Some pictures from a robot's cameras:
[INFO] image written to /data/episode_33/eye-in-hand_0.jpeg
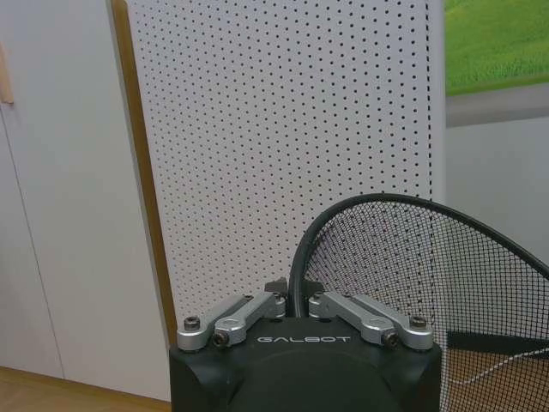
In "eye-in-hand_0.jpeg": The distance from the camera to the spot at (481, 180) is 95.5 cm.
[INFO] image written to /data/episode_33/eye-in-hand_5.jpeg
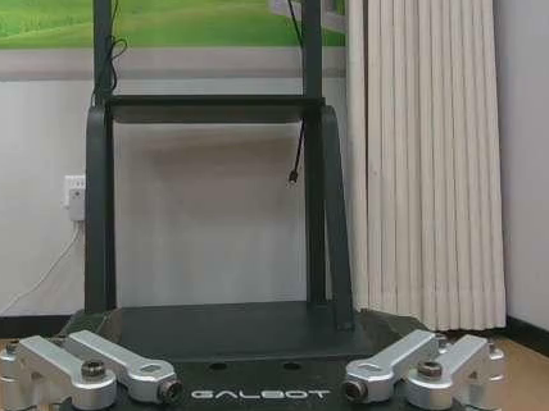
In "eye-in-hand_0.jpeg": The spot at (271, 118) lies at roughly 58.2 cm from the camera.
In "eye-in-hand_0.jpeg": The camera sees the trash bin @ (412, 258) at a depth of 54.8 cm.
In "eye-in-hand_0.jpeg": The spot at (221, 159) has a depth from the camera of 63.3 cm.
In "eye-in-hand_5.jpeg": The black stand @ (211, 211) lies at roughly 136.6 cm from the camera.
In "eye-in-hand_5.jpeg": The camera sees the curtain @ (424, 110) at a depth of 131.7 cm.
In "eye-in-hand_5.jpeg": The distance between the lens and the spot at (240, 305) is 131.8 cm.
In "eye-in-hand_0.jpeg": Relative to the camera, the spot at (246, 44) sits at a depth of 57.3 cm.
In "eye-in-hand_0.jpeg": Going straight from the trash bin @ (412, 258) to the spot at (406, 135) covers 19.7 cm.
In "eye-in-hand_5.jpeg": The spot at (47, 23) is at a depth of 128.5 cm.
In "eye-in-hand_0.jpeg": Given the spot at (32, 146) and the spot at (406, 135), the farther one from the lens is the spot at (32, 146).
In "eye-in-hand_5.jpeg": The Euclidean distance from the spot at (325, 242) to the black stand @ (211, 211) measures 31.3 cm.
